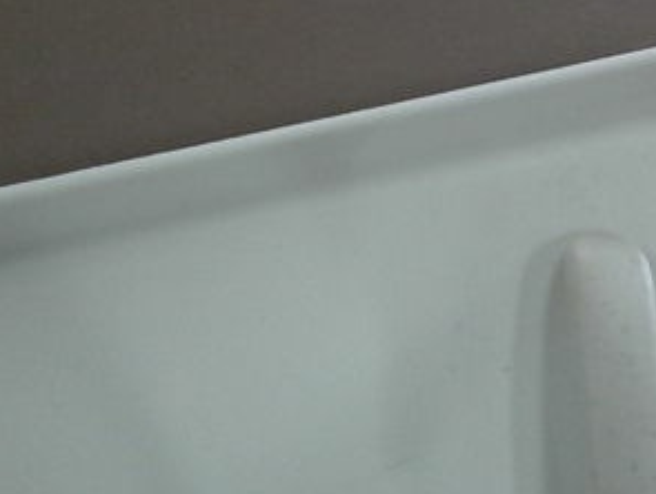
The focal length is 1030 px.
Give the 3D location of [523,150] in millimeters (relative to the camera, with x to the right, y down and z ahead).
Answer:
(41, -20, 214)

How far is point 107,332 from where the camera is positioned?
205 mm

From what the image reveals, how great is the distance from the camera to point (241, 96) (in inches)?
8.46

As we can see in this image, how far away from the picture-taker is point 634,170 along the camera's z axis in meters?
0.214

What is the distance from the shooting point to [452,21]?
0.219m

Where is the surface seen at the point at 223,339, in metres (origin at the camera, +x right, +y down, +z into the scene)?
(-0.020, 0.017, 0.206)

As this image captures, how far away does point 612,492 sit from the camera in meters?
0.203

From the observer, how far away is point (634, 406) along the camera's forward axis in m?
0.206

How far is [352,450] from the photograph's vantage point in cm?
20.3

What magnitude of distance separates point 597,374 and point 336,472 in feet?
0.180

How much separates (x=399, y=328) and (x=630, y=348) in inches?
1.87

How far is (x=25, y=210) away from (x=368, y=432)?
0.076 metres

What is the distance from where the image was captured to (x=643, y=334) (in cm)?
20.8

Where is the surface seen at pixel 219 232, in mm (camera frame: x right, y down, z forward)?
(-21, -3, 209)

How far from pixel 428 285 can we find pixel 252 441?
0.045 metres

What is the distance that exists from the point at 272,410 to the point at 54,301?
0.150 ft

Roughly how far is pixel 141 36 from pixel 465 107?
0.068 meters

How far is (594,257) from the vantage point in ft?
0.689
